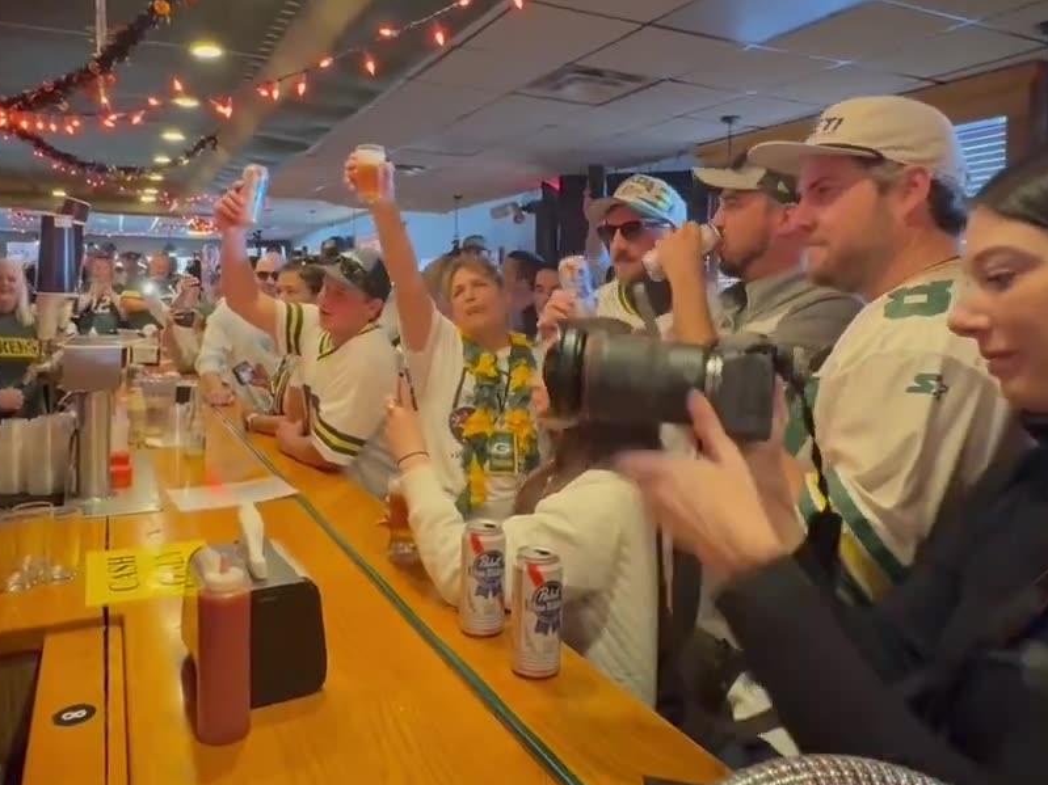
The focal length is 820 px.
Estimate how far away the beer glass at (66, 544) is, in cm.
150.1
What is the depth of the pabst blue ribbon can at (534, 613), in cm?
104.9
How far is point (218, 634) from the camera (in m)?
0.924
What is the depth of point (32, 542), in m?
1.520
